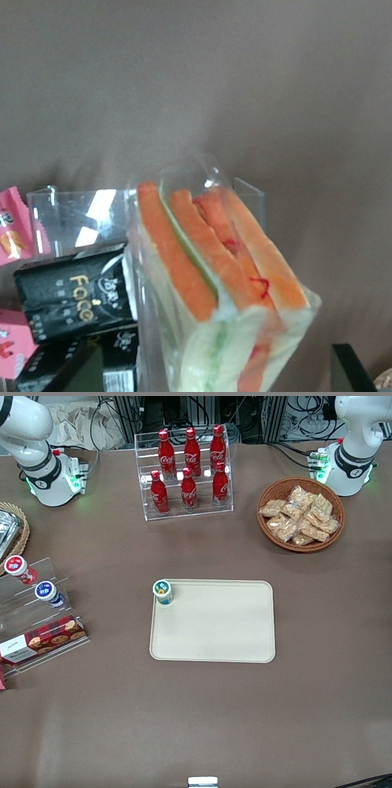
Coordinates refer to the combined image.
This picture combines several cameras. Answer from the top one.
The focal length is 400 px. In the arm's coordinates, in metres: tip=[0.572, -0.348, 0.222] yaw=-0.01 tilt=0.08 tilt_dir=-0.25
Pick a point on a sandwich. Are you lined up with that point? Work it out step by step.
Sandwich: at (216, 305)
Going straight down, the gripper lands at: (220, 348)
Error right in the image ≈ 0.000 m
Error up in the image ≈ 0.027 m
Image right, in the arm's axes = (cos(yaw), sin(yaw)) = (cos(-0.01), sin(-0.01)) = (1.000, -0.010)
Image up, in the arm's axes = (-sin(yaw), cos(yaw)) = (0.010, 1.000)
Move = error right × image right + error up × image up = 0.000 × (1.000, -0.010) + 0.027 × (0.010, 1.000) = (0.000, 0.027) m
Target = tip + move = (0.572, -0.348) + (0.000, 0.027) = (0.572, -0.321) m
Length of the move = √(0.000² + 0.027²) = 0.027 m
Lined up (within 0.02 m)? 0.027 ≥ 0.02, so no
